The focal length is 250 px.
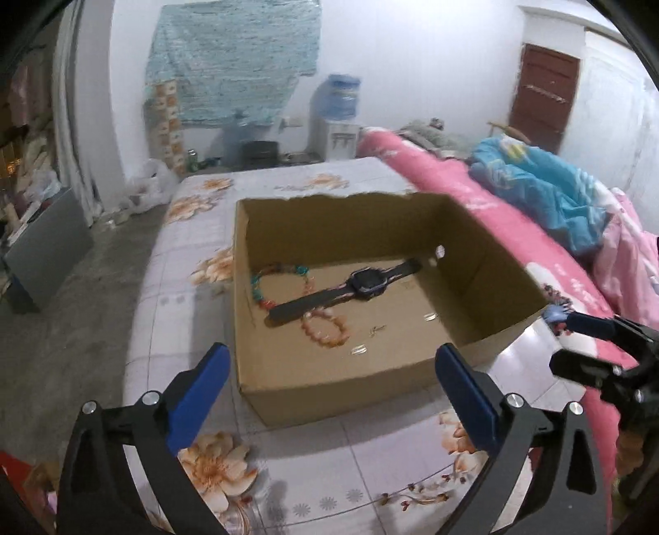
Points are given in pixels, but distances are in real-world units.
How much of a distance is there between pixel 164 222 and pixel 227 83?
5.597 feet

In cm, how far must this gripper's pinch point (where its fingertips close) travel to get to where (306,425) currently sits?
13.5

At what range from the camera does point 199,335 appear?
10.38 inches

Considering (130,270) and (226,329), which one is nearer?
(226,329)

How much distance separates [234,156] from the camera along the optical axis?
1.739m

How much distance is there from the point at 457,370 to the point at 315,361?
194mm

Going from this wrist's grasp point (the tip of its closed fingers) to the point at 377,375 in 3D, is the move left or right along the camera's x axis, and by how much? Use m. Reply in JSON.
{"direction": "right", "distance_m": 0.030}

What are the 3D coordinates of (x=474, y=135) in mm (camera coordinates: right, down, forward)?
(1579, -1556, 2120)

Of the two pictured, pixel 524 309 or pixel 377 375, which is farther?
pixel 524 309

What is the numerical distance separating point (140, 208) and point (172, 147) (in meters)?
0.575

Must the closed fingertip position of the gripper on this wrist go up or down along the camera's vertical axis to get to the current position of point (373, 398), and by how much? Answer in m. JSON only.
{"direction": "down", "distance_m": 0.072}

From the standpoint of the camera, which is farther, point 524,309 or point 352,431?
point 524,309

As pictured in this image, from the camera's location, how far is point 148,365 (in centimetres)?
22.2

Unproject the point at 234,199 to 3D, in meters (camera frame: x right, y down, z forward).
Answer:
(-0.202, -0.166, 0.494)

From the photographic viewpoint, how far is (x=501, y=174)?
1.928 ft

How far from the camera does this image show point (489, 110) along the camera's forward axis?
1.904 metres

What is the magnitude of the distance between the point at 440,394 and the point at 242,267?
249 millimetres

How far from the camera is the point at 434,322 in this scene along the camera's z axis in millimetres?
309

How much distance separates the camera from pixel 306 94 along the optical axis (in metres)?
1.616

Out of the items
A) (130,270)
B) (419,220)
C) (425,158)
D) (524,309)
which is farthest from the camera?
(130,270)

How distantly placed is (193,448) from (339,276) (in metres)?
0.280

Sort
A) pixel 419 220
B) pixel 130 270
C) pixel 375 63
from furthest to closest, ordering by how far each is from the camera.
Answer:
pixel 375 63, pixel 130 270, pixel 419 220

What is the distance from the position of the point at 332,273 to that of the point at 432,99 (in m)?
2.383

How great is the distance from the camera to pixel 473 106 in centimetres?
186.6

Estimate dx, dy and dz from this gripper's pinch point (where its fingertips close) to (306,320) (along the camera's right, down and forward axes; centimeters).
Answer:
(-2.7, 1.6, 16.2)

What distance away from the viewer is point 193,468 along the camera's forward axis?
157 mm

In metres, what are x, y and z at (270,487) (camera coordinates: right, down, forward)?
(-0.052, 0.185, 0.162)
